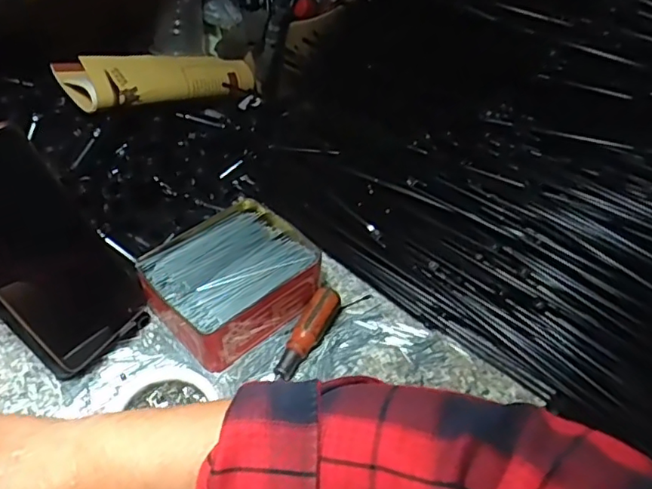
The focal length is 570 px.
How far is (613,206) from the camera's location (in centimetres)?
46.0

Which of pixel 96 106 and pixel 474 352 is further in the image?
pixel 96 106

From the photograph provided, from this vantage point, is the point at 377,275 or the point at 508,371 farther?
the point at 377,275

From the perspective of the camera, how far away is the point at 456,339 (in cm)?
45.3

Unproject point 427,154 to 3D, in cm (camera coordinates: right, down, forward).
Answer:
(8.8, -7.8, 50.7)

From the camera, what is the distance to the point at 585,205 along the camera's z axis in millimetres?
466

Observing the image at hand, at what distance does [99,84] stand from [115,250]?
0.555 feet

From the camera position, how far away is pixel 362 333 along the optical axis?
0.46m

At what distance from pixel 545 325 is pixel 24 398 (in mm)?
392

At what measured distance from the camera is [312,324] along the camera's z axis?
0.43 meters

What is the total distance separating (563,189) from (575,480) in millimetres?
289

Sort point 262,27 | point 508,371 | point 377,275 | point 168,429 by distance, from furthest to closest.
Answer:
point 262,27 → point 377,275 → point 508,371 → point 168,429

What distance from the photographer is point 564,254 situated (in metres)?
0.45

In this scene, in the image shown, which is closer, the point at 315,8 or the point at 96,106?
the point at 96,106

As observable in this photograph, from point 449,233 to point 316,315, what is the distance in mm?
137

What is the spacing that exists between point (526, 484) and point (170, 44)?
59.7 centimetres

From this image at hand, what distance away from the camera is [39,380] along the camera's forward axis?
416mm

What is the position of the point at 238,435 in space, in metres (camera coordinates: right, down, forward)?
(-0.040, 0.088, 0.260)

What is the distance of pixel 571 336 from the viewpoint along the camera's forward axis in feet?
1.43

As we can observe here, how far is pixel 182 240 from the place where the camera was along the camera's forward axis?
0.47 metres

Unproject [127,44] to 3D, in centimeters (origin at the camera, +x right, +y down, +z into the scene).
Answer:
(-22.9, -23.1, 65.1)

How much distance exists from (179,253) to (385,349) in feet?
0.59

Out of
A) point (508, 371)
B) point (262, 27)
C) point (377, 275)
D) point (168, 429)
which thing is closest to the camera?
point (168, 429)
